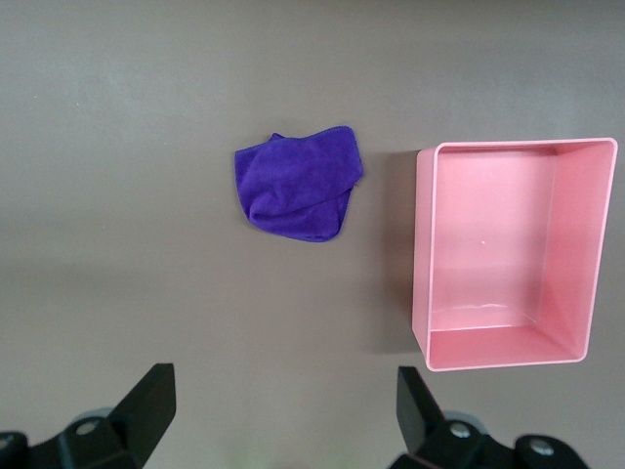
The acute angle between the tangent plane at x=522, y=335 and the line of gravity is 6°.
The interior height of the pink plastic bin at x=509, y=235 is 9.3 centimeters.
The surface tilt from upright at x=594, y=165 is 2°.
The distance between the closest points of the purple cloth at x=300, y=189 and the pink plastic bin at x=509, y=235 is 7.8 centimeters.
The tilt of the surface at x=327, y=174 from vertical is 83°.
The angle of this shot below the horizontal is 77°.
